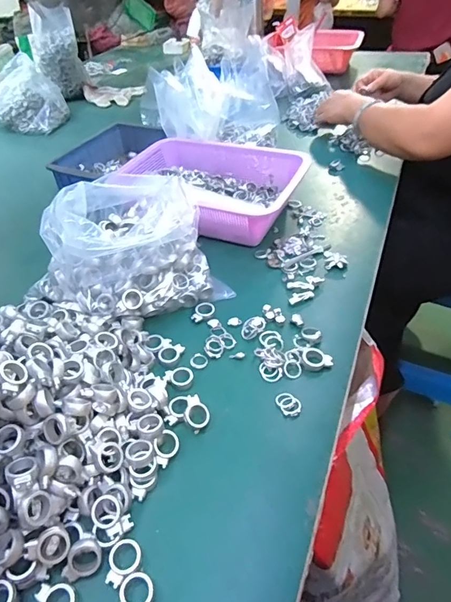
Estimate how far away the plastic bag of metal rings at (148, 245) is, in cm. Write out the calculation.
Opposite edges: (38, 290), (231, 290)
Actual size ≈ 26.0 cm
Size in the image = 231 - 38 = 193 px
Focal length ≈ 420 px
Distance from the camera = focal length * actual size / size in the image = 420 * 26.0 / 193 = 56.6 cm
